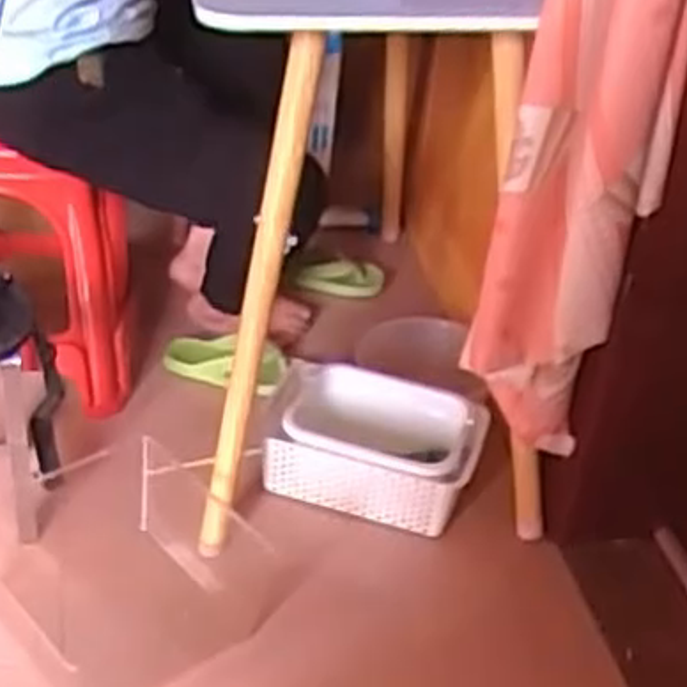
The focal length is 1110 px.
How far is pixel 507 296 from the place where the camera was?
1.372 meters

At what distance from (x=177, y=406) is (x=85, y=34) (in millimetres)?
624

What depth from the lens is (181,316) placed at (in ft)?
6.271

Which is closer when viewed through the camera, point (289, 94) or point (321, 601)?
point (289, 94)

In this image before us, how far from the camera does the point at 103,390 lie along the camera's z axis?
1775 millimetres

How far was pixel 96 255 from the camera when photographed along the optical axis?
5.521 feet

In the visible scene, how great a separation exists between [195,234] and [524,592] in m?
0.817

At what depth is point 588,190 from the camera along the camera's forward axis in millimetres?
1260

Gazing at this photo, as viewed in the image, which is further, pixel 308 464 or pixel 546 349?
pixel 308 464

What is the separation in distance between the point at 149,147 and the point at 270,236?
0.716 ft

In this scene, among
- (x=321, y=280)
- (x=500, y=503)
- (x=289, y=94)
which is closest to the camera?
(x=289, y=94)

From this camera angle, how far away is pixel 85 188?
155.2 cm

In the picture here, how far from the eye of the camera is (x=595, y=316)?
1312mm

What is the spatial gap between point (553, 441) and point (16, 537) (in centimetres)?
75.9

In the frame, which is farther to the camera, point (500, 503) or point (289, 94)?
point (500, 503)

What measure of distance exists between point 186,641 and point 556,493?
55.3cm

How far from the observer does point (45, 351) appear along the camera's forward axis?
1.378 metres

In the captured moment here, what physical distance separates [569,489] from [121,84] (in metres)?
0.813

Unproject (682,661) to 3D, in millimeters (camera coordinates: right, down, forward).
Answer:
(445, 419, 1473)

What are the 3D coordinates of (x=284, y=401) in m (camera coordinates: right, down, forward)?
(-0.092, 0.089, 1.714)

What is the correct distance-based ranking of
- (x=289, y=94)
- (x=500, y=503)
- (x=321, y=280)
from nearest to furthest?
(x=289, y=94)
(x=500, y=503)
(x=321, y=280)

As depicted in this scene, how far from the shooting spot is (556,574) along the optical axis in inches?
62.63

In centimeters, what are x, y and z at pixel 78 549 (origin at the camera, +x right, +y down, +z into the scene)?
(-37.2, 28.9, 152.0)
